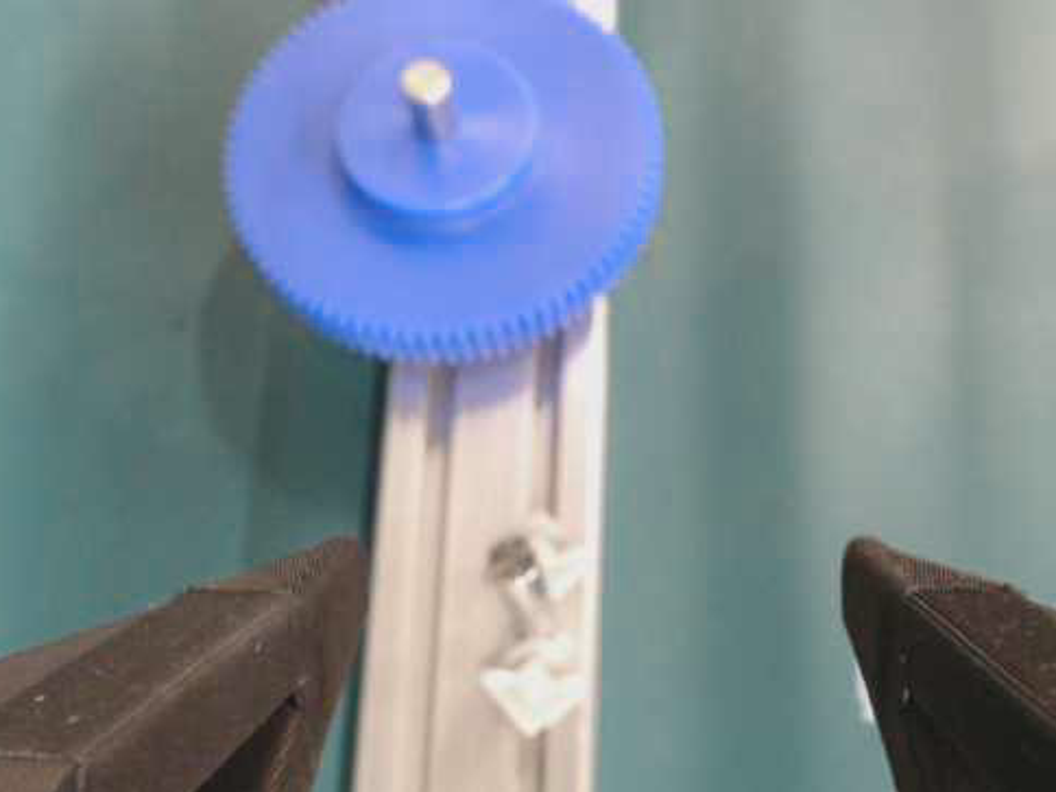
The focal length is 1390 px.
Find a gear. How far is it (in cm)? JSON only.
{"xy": [446, 162], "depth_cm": 37.0}
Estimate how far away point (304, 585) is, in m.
0.14
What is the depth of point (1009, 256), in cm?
42.9
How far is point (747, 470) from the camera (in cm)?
40.4
